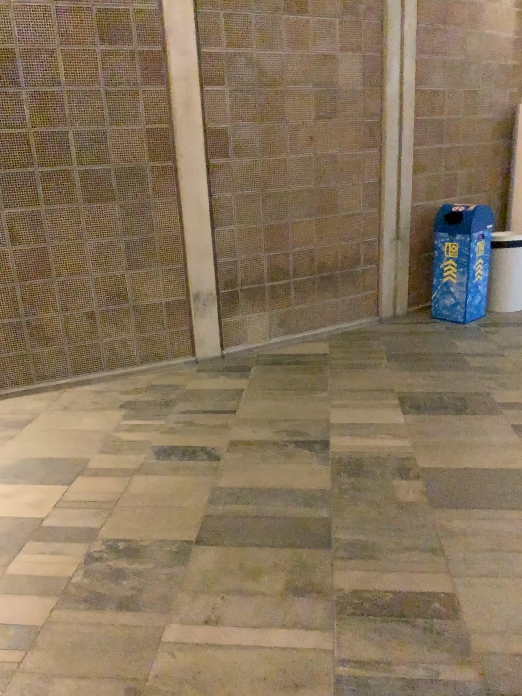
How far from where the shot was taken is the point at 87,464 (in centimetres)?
322

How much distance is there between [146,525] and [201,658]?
2.70 ft

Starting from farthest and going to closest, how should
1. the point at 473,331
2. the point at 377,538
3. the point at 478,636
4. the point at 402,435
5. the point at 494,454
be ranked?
the point at 473,331, the point at 402,435, the point at 494,454, the point at 377,538, the point at 478,636

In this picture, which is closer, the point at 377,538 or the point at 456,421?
the point at 377,538

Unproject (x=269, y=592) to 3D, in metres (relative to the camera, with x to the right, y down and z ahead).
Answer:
(0.04, 0.96, 2.20)

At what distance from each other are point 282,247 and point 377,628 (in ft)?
11.1

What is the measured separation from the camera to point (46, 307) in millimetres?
4191

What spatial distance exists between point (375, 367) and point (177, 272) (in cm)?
169

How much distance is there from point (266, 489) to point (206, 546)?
507 millimetres

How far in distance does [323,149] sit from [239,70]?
96 cm

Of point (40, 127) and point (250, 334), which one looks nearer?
point (40, 127)

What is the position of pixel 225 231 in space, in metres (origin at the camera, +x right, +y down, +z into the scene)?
(-0.27, -0.87, 4.59)

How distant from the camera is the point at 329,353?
4.71 m

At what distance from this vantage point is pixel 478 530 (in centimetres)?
248

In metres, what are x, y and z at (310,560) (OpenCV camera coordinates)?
(0.21, 0.90, 2.37)

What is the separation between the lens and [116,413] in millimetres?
3863

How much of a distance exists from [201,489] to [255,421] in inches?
31.3

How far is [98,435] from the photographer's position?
3.58 m

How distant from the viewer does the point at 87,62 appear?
12.7 ft

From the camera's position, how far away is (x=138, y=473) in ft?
10.2

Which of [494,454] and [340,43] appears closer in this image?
[494,454]

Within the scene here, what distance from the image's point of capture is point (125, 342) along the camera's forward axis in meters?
4.50

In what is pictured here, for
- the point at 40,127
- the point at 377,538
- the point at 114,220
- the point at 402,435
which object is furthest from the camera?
the point at 114,220
